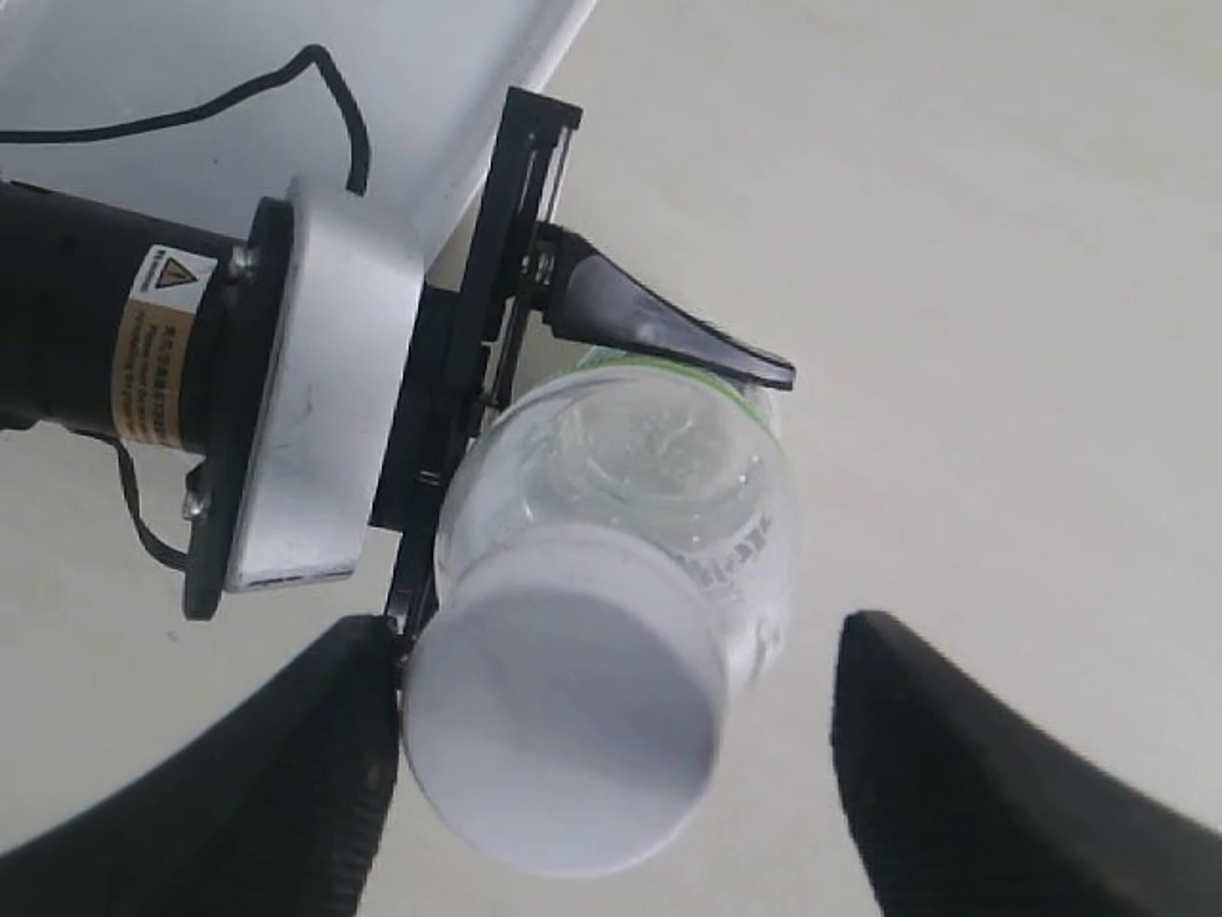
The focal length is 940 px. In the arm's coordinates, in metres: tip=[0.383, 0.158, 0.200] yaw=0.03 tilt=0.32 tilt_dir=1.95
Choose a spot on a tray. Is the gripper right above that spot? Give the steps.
Tray: at (382, 58)
Where the gripper would land: (620, 685)
Gap right in the picture: about -0.110 m
Gap up in the picture: about 0.151 m
Picture right, in the arm's axes = (cos(yaw), sin(yaw)) = (cos(0.03), sin(0.03)) = (1.000, 0.030)
Picture up, in the arm's axes = (-sin(yaw), cos(yaw)) = (-0.030, 1.000)
Move = gap right * picture right + gap up * picture up = -0.110 * (1.000, 0.030) + 0.151 * (-0.030, 1.000) = (-0.115, 0.148) m
Target = tip + move = (0.383, 0.158) + (-0.115, 0.148) = (0.268, 0.306) m
Distance to move = sqrt((-0.115)^2 + 0.148^2) = 0.187 m
Lined up (within 0.02 m)? 0.187 >= 0.02, so no
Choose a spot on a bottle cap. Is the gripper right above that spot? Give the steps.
Bottle cap: at (566, 734)
Where the gripper would land: (620, 685)
Gap right in the picture: about -0.005 m
Gap up in the picture: about -0.003 m
Picture right, in the arm's axes = (cos(yaw), sin(yaw)) = (cos(0.03), sin(0.03)) = (1.000, 0.030)
Picture up, in the arm's axes = (-sin(yaw), cos(yaw)) = (-0.030, 1.000)
Move = gap right * picture right + gap up * picture up = -0.005 * (1.000, 0.030) + (-0.003) * (-0.030, 1.000) = (-0.005, -0.003) m
Target = tip + move = (0.383, 0.158) + (-0.005, -0.003) = (0.378, 0.155) m
Distance to move = sqrt((-0.005)^2 + (-0.003)^2) = 0.006 m
Lined up (within 0.02 m)? 0.006 < 0.02, so yes
